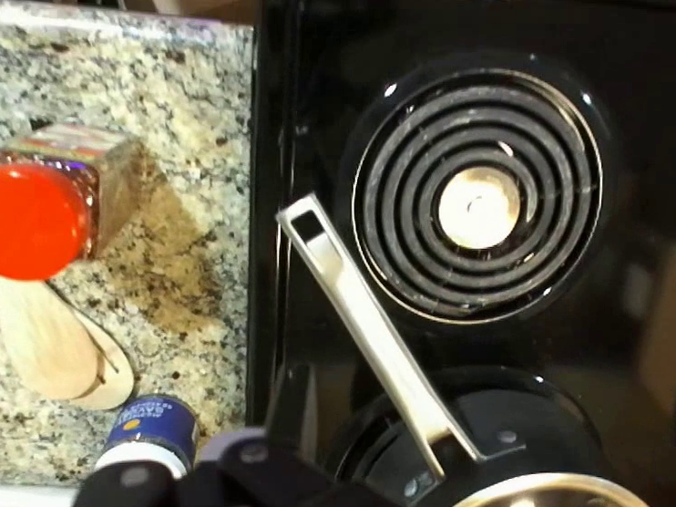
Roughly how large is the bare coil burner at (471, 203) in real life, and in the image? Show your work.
True span ≈ 16.3 cm
Opposite edges: (409, 308), (544, 83)
Span in the image = sqrt((544 - 409)^2 + (308 - 83)^2) = 262 px
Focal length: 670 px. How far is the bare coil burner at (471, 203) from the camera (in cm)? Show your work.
Distance = focal length * true span / span in the image = 670 * 16.3 / 262 = 41.7 cm
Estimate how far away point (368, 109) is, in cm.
40.7
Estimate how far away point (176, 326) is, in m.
0.509
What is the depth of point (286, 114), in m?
0.401
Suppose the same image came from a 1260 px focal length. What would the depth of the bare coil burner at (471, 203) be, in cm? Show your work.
Distance = focal length * true span / span in the image = 1260 * 16.3 / 262 = 78.4 cm
